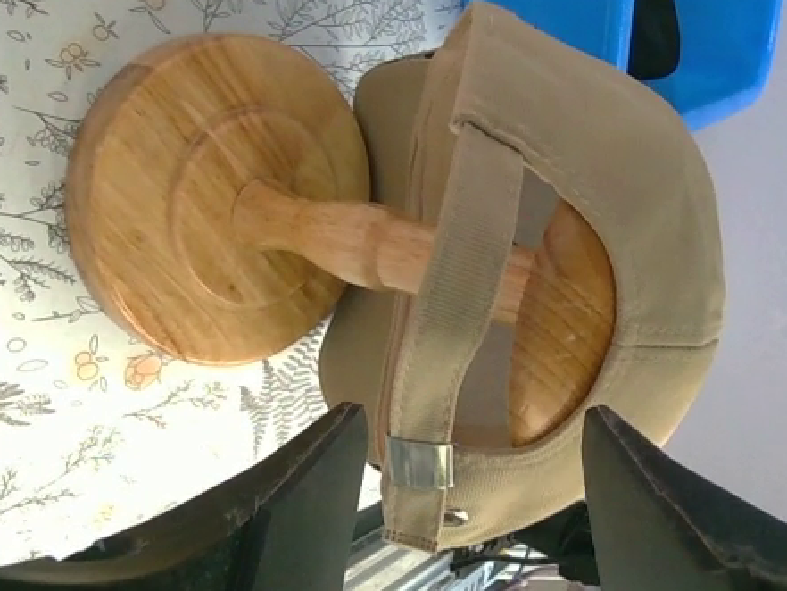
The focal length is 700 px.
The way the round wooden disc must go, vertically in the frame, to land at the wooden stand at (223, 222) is down.
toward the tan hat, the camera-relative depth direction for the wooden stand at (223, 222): closer
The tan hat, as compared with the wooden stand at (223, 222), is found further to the right in the image.
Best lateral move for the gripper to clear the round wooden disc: right.
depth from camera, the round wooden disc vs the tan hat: farther
